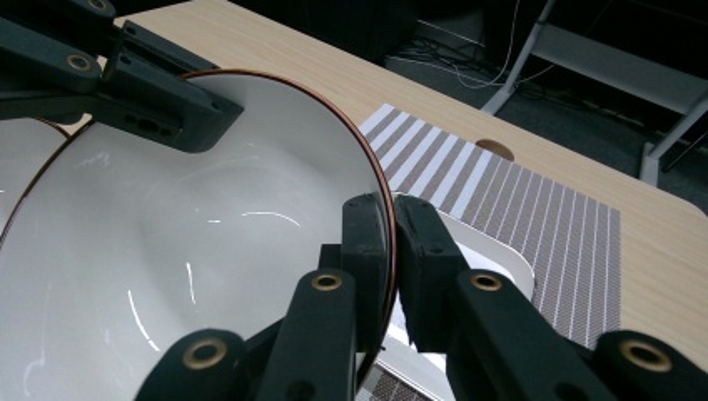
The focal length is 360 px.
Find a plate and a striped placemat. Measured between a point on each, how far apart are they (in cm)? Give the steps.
Plate: at (161, 246), depth ≈ 13.3 cm
Striped placemat: at (526, 211), depth ≈ 37.5 cm
Gap across the image ≈ 25.0 cm
Depth gap = 37.5 − 13.3 = 24.2 cm
Total distance = √(gap across the image² + depth gap²) = √(25.0² + 24.2²) = 34.8 cm
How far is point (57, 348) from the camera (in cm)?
10.3
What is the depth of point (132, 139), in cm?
11.8
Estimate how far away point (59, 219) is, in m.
0.112
